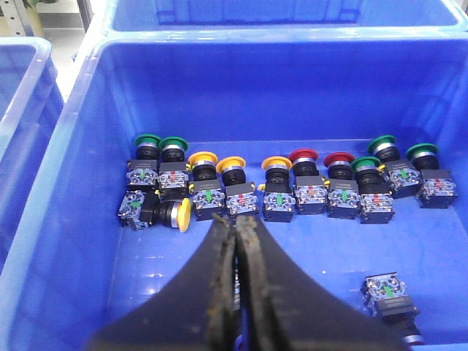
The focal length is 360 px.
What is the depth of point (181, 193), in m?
0.422
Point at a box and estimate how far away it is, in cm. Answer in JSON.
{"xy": [137, 16], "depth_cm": 50.6}
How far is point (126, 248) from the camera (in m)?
0.394
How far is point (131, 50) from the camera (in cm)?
38.3
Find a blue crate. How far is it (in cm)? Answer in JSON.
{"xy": [31, 102], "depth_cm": 33.1}
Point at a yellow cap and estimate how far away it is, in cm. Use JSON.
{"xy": [231, 161], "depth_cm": 43.7}
